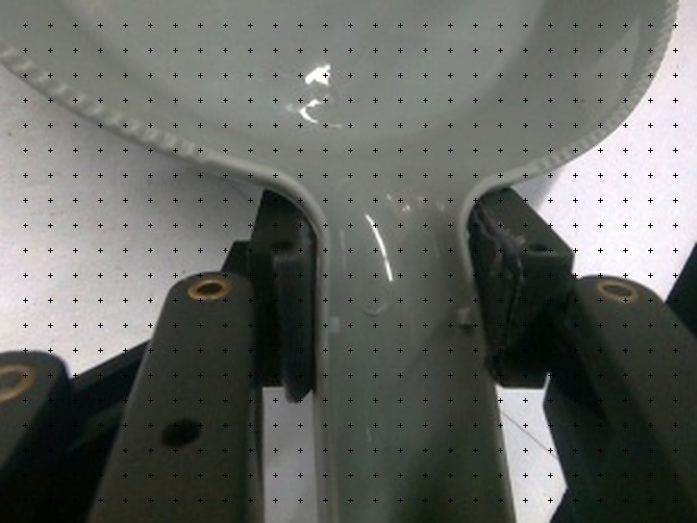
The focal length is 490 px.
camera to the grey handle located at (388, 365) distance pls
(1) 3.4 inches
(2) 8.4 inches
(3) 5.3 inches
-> 1
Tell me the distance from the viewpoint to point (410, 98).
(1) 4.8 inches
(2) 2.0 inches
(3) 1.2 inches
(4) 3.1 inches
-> 1
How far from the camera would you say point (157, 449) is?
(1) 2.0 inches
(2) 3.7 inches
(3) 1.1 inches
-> 1
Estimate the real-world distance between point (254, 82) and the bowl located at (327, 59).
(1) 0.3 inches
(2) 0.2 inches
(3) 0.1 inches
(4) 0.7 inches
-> 4
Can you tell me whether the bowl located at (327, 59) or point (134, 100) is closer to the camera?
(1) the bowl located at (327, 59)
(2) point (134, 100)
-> 2
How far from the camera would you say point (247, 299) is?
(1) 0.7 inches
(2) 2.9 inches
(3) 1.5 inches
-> 2
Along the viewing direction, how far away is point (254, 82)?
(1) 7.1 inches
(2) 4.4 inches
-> 2
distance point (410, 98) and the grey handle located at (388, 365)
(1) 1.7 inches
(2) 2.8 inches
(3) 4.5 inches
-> 2
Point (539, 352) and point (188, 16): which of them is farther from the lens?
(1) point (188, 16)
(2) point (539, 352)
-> 1
